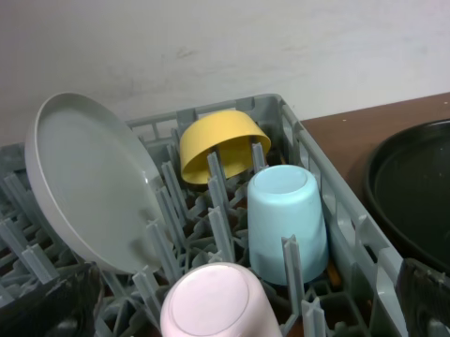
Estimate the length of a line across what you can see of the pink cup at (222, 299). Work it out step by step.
Actual size: about 5.8 cm
Endpoints: (164, 299), (267, 299)
Size in pixels = 267 - 164 = 103 px
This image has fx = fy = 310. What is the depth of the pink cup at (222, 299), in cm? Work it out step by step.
Distance from the camera = focal length * actual size / size in pixels = 310 * 5.8 / 103 = 17.5 cm
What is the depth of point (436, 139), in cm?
47.0
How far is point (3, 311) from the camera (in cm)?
6.4
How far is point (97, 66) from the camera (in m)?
0.54
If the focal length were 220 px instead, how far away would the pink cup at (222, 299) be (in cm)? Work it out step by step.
Distance from the camera = focal length * actual size / size in pixels = 220 * 5.8 / 103 = 12.4 cm
